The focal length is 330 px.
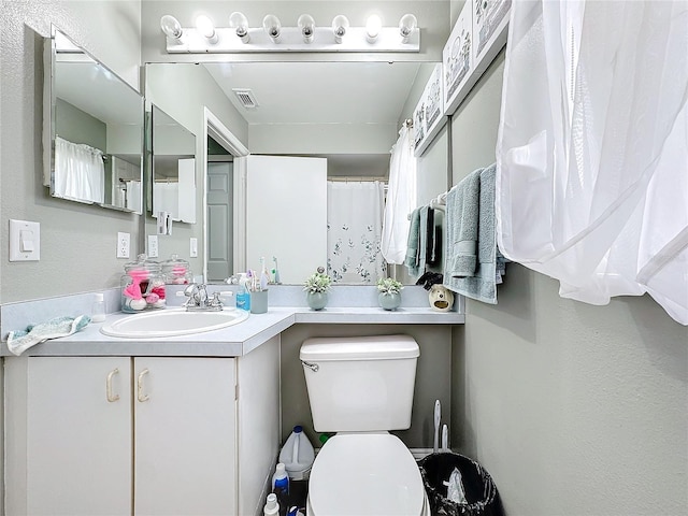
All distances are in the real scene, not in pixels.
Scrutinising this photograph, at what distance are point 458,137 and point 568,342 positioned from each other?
3.15 ft

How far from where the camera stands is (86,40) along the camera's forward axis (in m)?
1.26

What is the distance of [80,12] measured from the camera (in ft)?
4.05

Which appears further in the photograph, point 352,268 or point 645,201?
point 352,268

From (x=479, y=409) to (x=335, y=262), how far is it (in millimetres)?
855

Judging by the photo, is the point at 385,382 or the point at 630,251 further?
the point at 385,382

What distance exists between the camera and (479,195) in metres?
1.04

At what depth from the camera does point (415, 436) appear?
1602 millimetres

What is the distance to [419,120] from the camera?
63.8 inches

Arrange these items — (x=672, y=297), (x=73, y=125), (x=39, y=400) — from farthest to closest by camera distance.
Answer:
(x=73, y=125), (x=39, y=400), (x=672, y=297)

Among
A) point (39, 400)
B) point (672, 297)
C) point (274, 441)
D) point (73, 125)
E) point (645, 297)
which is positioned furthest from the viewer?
point (274, 441)

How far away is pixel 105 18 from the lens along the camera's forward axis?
1363mm

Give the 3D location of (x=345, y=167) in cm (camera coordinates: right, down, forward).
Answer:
(1, -44, 161)

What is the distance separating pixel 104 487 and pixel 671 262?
1380mm

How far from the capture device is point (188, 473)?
94cm

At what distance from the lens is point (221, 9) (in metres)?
1.60

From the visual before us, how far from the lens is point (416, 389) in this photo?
159 cm

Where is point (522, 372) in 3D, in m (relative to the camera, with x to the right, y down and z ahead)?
(0.51, 0.32, 0.94)

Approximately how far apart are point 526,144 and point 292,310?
1.12 m

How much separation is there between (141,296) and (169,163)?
657 mm

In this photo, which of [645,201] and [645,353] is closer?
[645,201]

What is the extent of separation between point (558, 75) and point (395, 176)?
41.2 inches

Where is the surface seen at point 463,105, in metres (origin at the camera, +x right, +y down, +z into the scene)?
(0.48, -0.61, 1.32)
